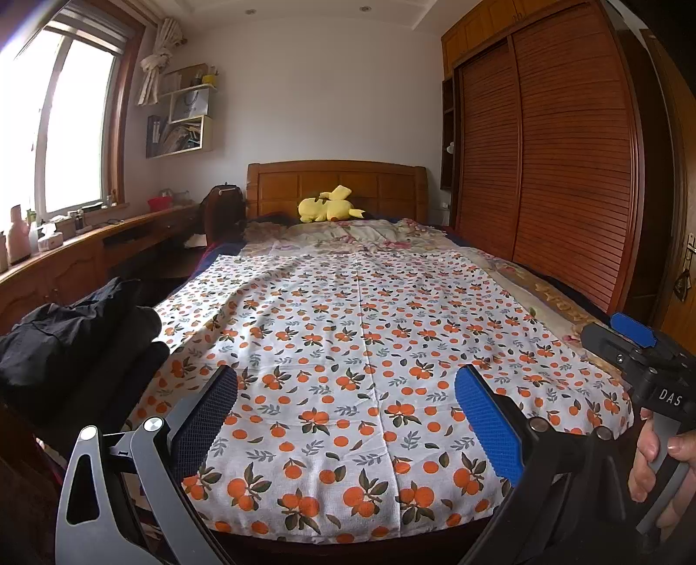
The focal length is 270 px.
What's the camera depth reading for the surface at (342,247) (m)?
Around 1.44 metres.
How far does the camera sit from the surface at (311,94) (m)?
Around 1.78 metres.
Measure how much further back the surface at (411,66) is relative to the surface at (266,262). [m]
Around 0.55 metres.
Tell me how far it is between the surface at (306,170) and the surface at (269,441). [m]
Around 2.04 metres.
